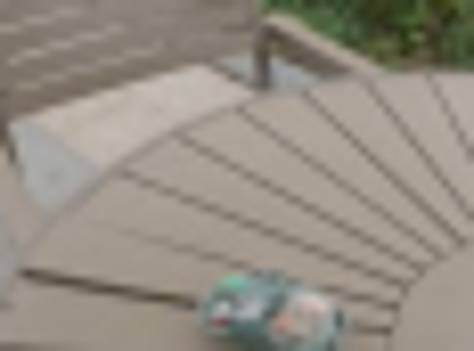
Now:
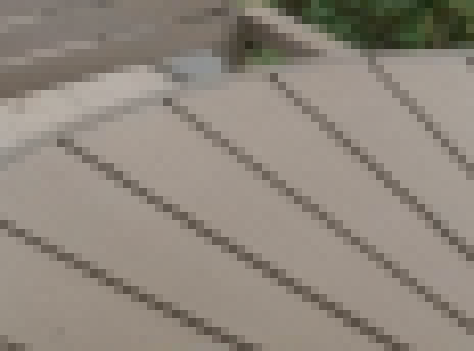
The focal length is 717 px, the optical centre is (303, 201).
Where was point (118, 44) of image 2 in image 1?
[172, 51]
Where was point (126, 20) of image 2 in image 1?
[180, 32]
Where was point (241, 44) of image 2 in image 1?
[267, 44]
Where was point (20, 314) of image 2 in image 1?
[180, 235]
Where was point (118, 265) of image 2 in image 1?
[228, 209]
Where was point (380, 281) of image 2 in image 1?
[367, 216]
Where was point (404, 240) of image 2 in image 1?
[381, 195]
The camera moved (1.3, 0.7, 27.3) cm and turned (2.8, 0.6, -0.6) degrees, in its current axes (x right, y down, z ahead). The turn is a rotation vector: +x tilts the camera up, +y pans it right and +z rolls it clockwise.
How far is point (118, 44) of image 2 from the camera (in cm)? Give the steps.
Same point in image 1: (172, 51)
Lens distortion: too large to triangulate
Depth by eye ≈ 84.6 cm
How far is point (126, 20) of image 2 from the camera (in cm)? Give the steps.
Same point in image 1: (180, 32)
Lens distortion: too large to triangulate
Depth by eye ≈ 84.8 cm
